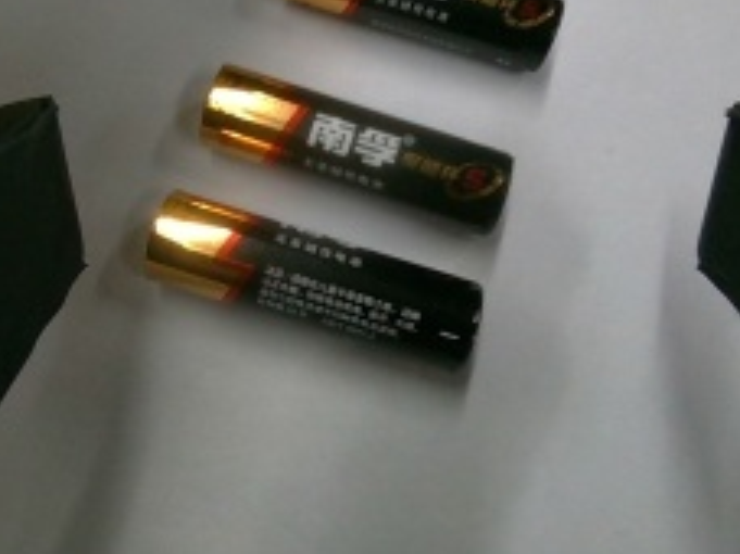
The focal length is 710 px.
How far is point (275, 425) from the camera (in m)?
0.104
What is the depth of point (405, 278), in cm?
10.2
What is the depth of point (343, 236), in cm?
11.6
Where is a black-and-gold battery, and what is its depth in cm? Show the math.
Pixel: (285, 125)
Edges: (206, 100), (504, 196)
Apparent size = sqrt((504 - 206)^2 + (196 - 100)^2) = 313 px
Physical size: about 4.9 cm
Depth = focal length * physical size / apparent size = 710 * 4.9 / 313 = 11.1 cm
